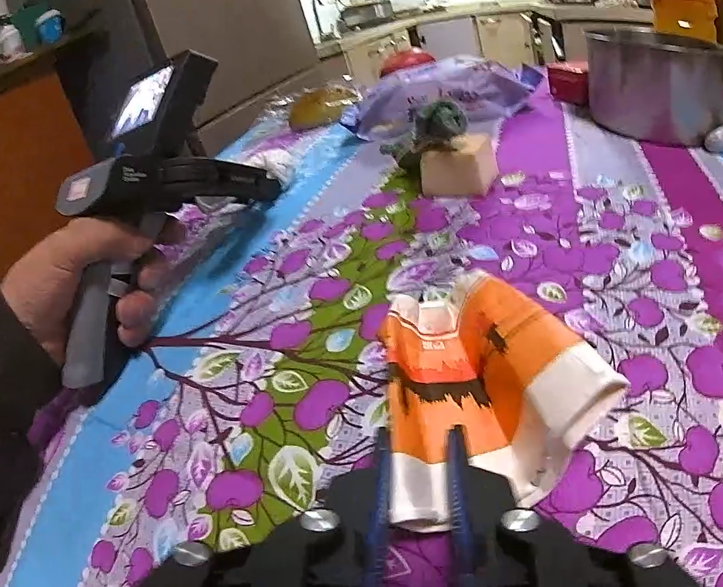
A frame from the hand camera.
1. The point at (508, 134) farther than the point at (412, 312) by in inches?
6.5 inches farther.
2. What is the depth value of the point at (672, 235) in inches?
It's 7.2 inches away.
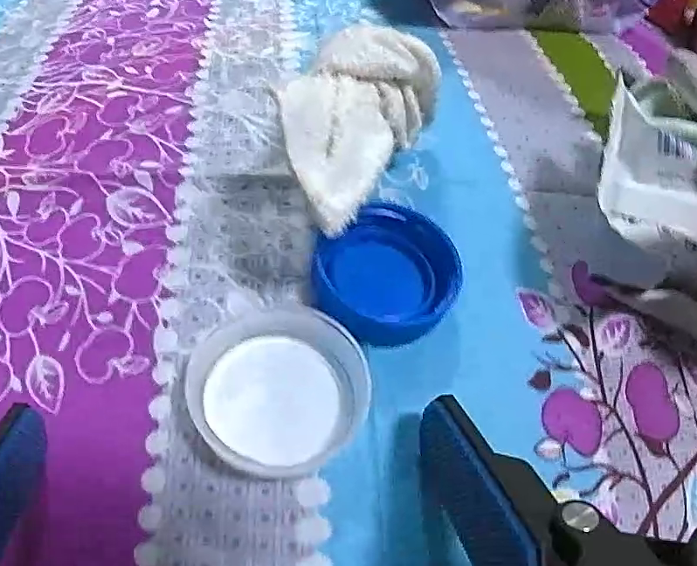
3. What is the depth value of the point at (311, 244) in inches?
It's 6.2 inches away.
